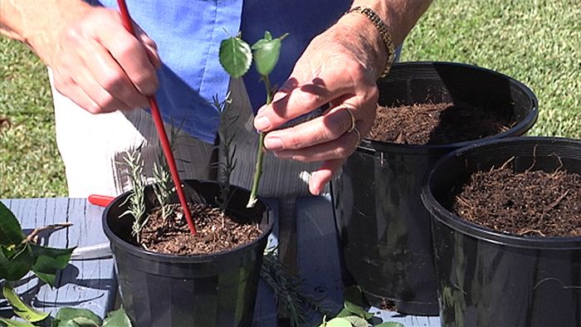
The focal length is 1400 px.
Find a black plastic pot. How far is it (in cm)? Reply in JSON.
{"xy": [399, 179], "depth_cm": 158.1}
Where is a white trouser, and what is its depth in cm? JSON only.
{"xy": [191, 153], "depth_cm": 191.7}
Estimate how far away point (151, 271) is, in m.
1.488
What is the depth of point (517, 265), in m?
1.388
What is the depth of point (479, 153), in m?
1.552
